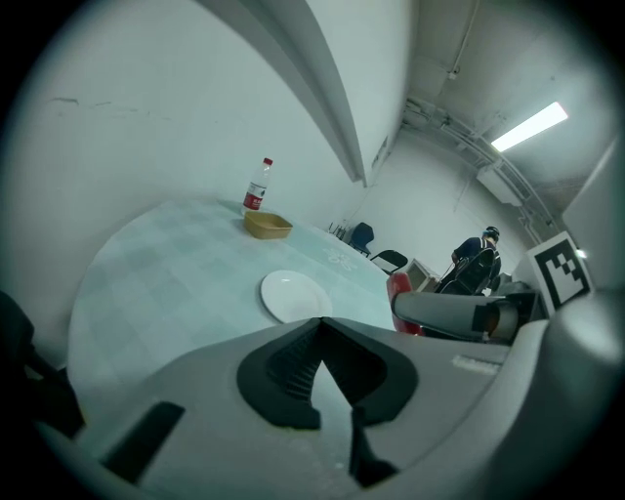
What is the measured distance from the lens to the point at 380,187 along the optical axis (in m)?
2.70

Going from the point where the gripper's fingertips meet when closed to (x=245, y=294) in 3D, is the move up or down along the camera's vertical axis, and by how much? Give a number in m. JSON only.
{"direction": "down", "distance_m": 0.028}

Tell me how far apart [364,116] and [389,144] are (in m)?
1.82

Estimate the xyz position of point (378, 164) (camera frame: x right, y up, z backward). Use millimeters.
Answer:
(1146, 1524, -2342)

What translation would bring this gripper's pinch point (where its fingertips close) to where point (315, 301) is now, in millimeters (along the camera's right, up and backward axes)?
(-6, -63, -202)

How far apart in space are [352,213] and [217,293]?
9.813 feet

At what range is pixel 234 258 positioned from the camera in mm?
304

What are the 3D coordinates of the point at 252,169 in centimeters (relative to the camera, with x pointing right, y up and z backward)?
(-29.8, 37.7, -62.1)

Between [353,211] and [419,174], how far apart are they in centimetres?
158.2

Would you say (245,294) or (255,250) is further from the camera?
(255,250)

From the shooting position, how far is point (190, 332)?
0.14 metres

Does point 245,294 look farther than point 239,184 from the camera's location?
No

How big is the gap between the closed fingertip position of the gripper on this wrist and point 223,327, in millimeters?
157

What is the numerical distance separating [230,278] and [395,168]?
333.4 centimetres

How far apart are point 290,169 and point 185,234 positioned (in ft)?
2.51

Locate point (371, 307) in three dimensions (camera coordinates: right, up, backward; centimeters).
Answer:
(16.9, -17.6, -40.9)

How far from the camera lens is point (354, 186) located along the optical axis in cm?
243.6

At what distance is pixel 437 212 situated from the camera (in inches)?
95.77

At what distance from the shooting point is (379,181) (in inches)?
105.71

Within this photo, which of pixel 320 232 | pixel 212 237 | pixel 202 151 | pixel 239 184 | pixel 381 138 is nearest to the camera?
pixel 212 237

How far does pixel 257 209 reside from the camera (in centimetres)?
54.0

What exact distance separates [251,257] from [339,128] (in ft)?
4.04

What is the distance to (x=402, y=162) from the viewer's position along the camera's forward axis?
2.46 m

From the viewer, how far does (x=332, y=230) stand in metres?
2.60

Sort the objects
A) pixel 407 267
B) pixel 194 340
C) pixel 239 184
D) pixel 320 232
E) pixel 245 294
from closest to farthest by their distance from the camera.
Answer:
pixel 194 340, pixel 245 294, pixel 239 184, pixel 320 232, pixel 407 267

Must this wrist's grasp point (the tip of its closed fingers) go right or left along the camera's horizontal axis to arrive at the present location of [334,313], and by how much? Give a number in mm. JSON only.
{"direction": "right", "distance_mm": 35}

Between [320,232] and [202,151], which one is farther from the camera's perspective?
[320,232]
